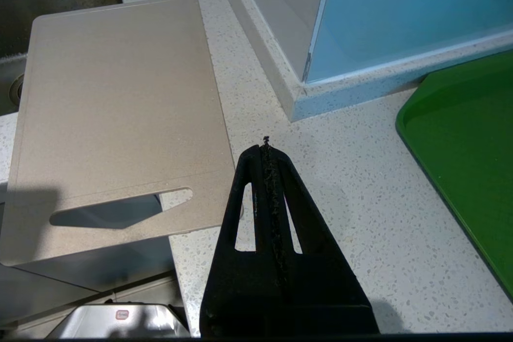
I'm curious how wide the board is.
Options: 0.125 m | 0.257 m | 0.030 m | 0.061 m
0.257 m

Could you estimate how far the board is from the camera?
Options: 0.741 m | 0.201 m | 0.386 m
0.386 m

